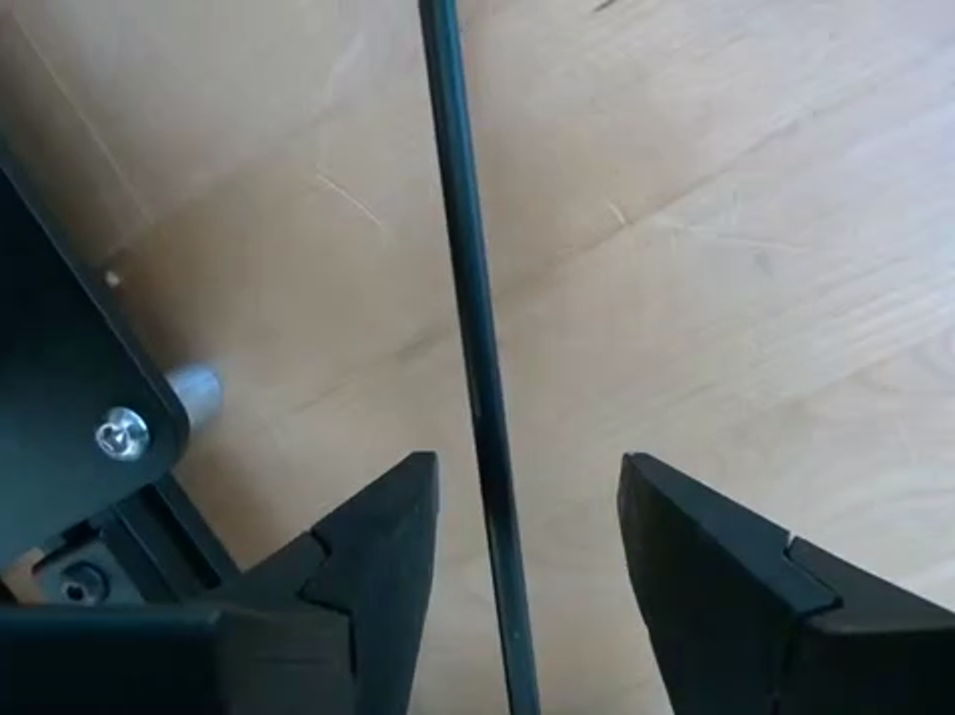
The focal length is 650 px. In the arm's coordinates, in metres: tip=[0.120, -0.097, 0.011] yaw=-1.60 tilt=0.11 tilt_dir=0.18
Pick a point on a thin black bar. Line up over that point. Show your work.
Thin black bar: at (493, 427)
Going straight down, the gripper lands at: (518, 428)
Error right in the picture ≈ -0.005 m
Error up in the picture ≈ 0.002 m
Picture right, in the arm's axes = (cos(yaw), sin(yaw)) = (cos(-1.60), sin(-1.60)) = (-0.029, -1.000)
Picture up, in the arm's axes = (-sin(yaw), cos(yaw)) = (1.000, -0.029)
Move = error right · picture right + error up · picture up = -0.005 · (-0.029, -1.000) + 0.002 · (1.000, -0.029) = (0.002, 0.005) m
New position = tip + move = (0.120, -0.097) + (0.002, 0.005) = (0.122, -0.092) m
Length of the move = √(0.002² + 0.005²) = 0.005 m
Lined up to begin with (within 0.02 m)? 0.005 < 0.02, so yes
